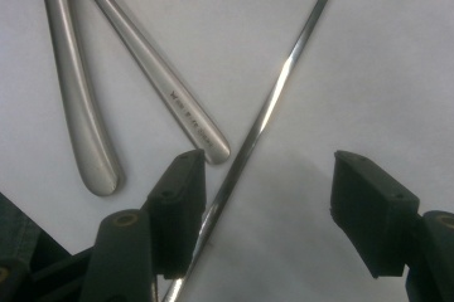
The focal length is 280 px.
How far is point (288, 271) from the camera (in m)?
0.125
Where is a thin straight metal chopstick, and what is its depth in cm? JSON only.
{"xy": [261, 120], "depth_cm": 12.5}
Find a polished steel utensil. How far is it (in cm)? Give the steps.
Pixel: (198, 127)
Edges: (154, 85), (172, 71)
Size in pixels = √((172 − 154)² + (85 − 71)²) = 23 px
Actual size ≈ 1.0 cm
Depth = focal length × actual size ÷ size in pixels = 280 × 1.0 ÷ 23 = 12.2 cm
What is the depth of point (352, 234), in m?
0.082
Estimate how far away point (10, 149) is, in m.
0.127
